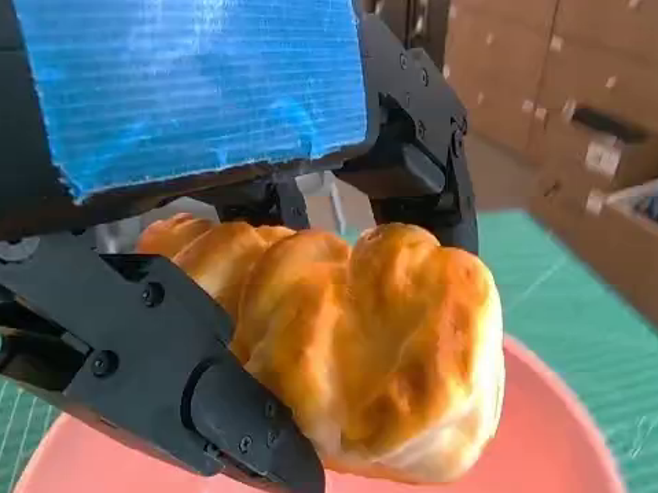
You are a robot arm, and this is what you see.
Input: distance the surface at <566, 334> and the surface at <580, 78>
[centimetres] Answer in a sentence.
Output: The distance from the surface at <566, 334> to the surface at <580, 78> is 183.6 cm.
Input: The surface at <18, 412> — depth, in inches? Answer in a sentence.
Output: The distance from the camera to the surface at <18, 412> is 12.5 in.
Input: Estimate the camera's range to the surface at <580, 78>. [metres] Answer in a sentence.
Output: The surface at <580, 78> lies at roughly 1.908 m from the camera.
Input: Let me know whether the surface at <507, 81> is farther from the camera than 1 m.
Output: Yep.
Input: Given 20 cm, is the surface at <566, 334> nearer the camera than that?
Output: Nope.
